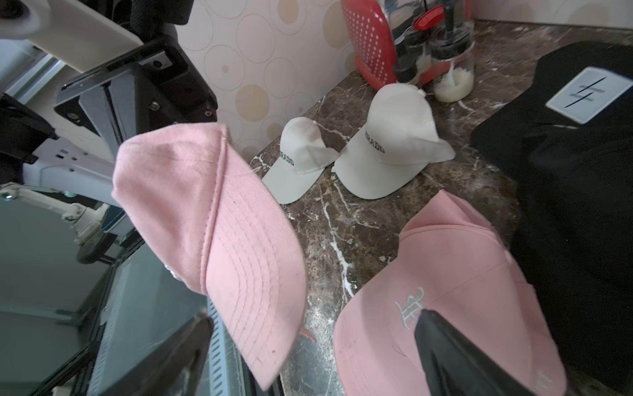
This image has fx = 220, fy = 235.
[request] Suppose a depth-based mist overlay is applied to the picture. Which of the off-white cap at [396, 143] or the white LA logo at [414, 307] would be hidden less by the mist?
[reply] the white LA logo
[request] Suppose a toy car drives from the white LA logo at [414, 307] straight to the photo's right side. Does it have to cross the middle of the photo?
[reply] no
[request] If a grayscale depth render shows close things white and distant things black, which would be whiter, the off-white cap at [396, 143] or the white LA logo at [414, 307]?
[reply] the white LA logo
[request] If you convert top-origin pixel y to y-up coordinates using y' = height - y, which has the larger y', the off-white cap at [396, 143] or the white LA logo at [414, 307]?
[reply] the off-white cap
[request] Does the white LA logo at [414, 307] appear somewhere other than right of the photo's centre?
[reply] no
